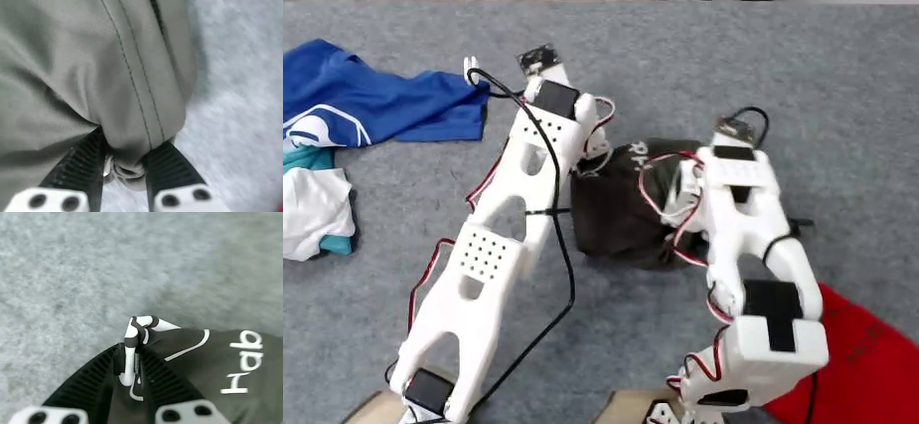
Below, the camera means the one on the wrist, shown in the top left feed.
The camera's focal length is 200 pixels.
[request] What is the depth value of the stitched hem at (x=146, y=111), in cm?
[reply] About 10.3 cm.
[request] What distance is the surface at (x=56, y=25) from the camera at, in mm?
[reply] Depth: 95 mm.
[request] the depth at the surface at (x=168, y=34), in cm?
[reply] I'd say 9.3 cm.
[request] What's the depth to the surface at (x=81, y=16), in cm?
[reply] The surface at (x=81, y=16) sits about 9.0 cm away.
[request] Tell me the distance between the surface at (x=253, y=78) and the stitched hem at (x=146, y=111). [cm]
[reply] Around 5.9 cm.
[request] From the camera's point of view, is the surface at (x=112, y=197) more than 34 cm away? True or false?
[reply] False
